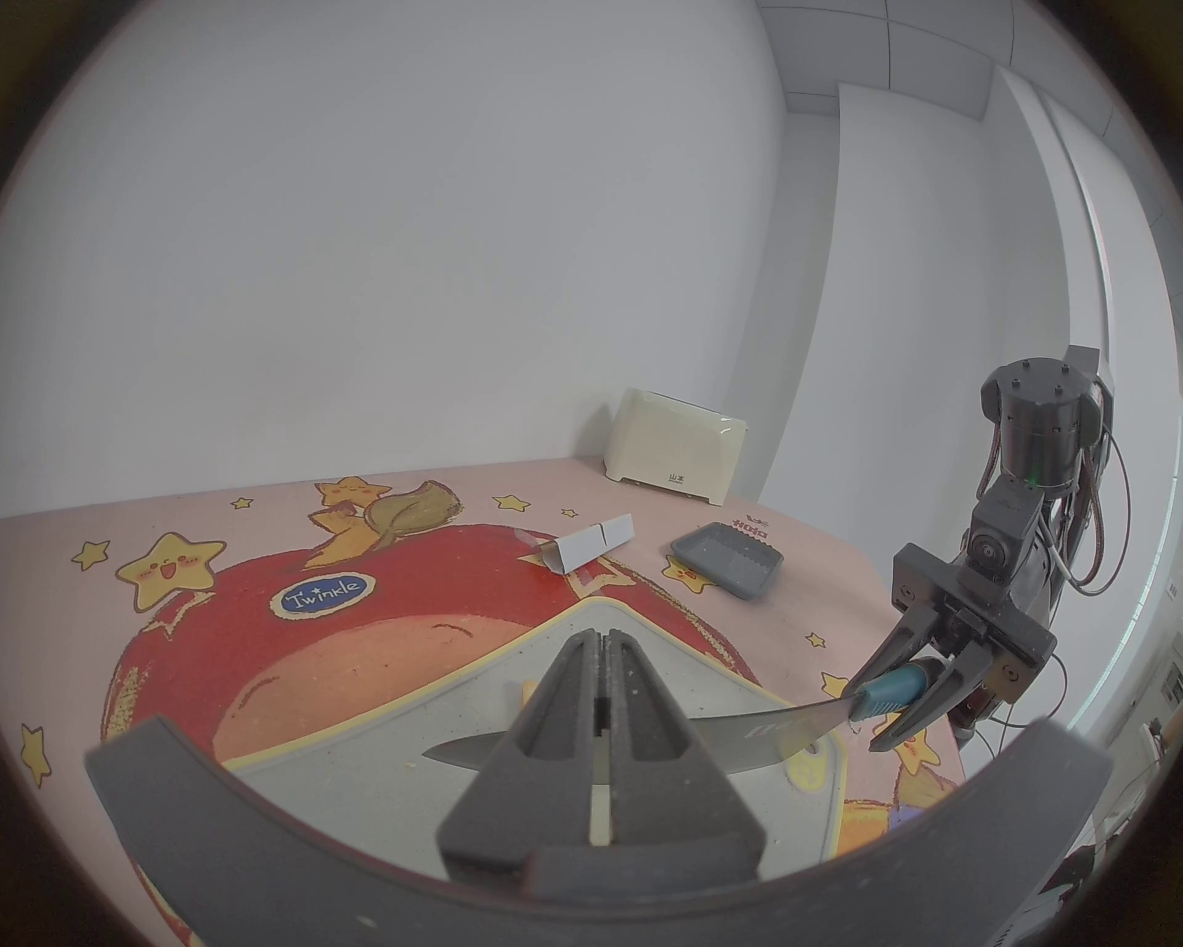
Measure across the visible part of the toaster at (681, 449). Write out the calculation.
Physical size ≈ 23.8 cm
Edges: (611, 429), (736, 466)
Size in the image = √((736 − 611)² + (466 − 429)²) = 130 px
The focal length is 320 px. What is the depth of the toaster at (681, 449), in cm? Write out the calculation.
Distance = focal length × physical size ÷ size in the image = 320 × 23.8 ÷ 130 = 58.6 cm
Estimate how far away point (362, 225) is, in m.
0.212
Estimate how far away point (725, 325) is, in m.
1.115
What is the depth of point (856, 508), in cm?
110.8
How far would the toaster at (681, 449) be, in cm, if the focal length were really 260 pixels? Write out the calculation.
Distance = focal length × physical size ÷ size in the image = 260 × 23.8 ÷ 130 = 47.6 cm
